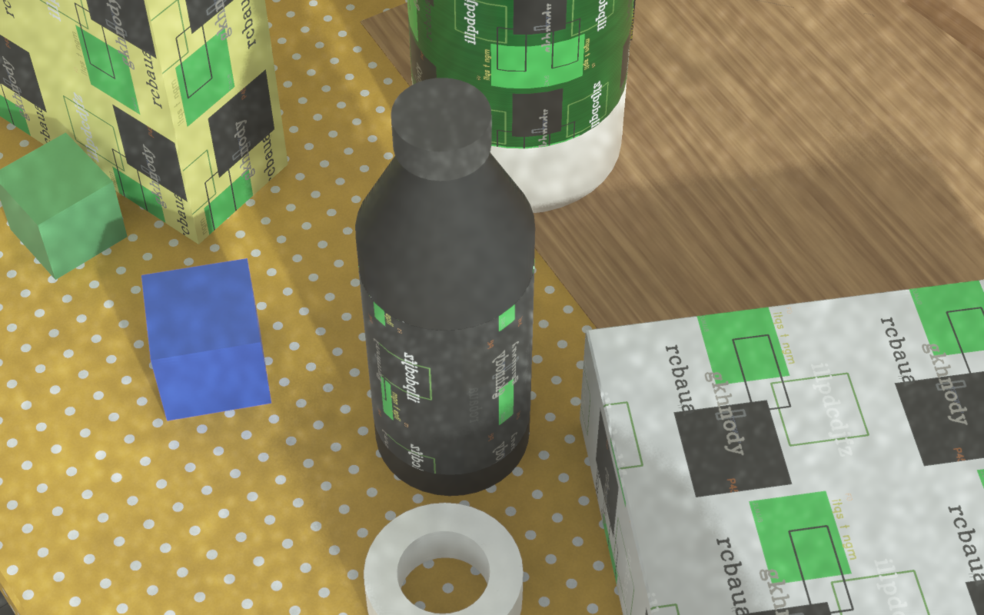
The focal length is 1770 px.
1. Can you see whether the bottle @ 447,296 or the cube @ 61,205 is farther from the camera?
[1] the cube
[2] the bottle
[1]
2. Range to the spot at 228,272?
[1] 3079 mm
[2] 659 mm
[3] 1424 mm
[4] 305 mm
[2]
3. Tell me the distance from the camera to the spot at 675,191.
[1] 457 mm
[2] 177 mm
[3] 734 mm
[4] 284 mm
[3]
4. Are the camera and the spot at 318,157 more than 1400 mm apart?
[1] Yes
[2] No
[2]
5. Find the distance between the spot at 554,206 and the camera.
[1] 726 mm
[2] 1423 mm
[1]
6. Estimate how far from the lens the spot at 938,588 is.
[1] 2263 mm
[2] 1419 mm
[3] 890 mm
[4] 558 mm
[4]
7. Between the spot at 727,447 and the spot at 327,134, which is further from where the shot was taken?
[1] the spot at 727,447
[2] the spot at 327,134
[2]
